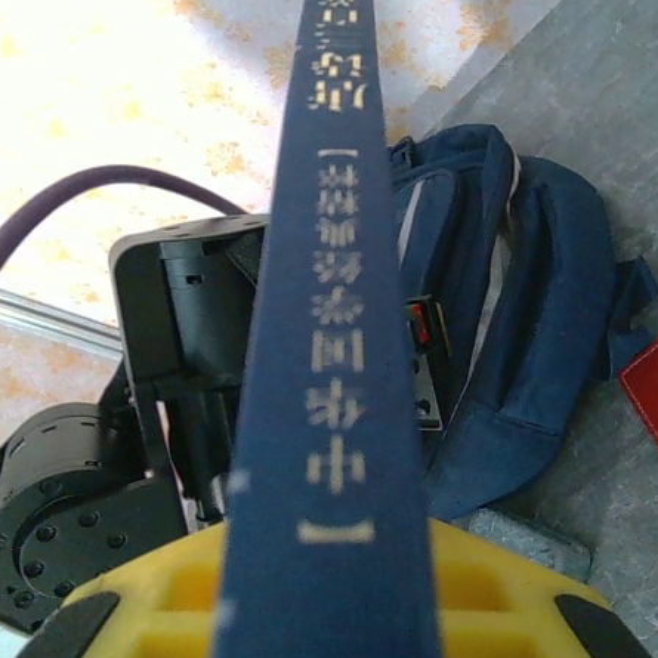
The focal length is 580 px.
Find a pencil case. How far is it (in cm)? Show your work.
Position in the image: (528, 543)
Edge pixels: (472, 514), (590, 566)
Apparent size = √((590 − 472)² + (566 − 514)²) = 129 px
Real size ≈ 6.8 cm
Distance = focal length × real size ÷ apparent size = 580 × 6.8 ÷ 129 = 30.6 cm
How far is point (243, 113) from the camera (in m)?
0.614
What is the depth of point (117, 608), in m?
0.061
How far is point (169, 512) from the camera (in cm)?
21.5
